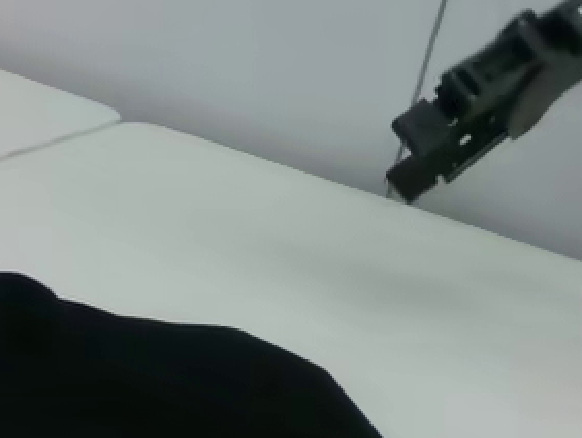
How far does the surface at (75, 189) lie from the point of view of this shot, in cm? About 71.5 cm
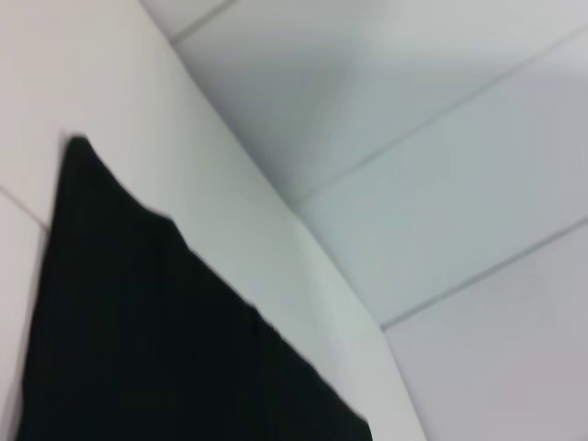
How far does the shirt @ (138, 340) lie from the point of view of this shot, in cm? About 35.0 cm
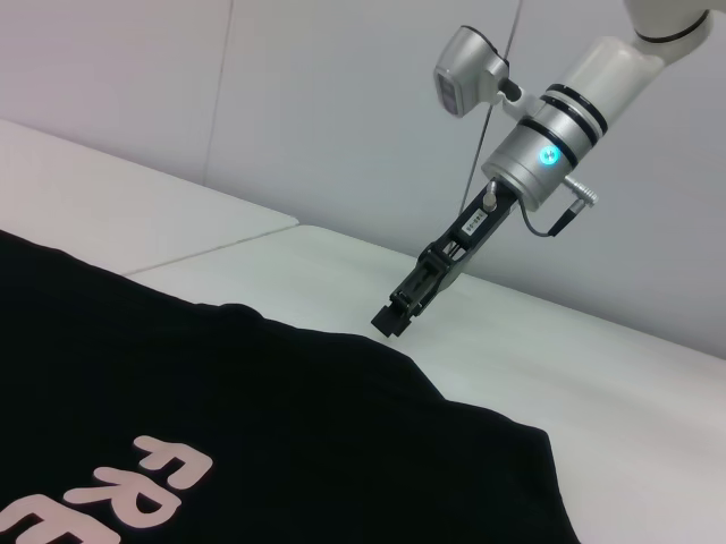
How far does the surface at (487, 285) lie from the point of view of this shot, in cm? About 82.3 cm
